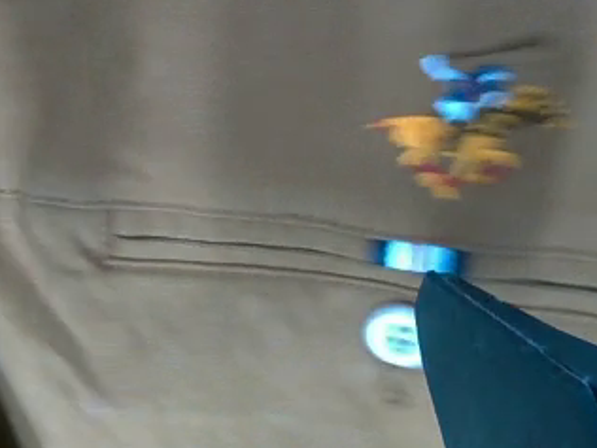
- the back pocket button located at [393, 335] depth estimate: 7.0 inches
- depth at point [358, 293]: 6.8 inches
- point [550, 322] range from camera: 6.7 inches
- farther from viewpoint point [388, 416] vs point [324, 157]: point [388, 416]
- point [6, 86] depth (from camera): 6.2 inches
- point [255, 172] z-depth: 6.4 inches
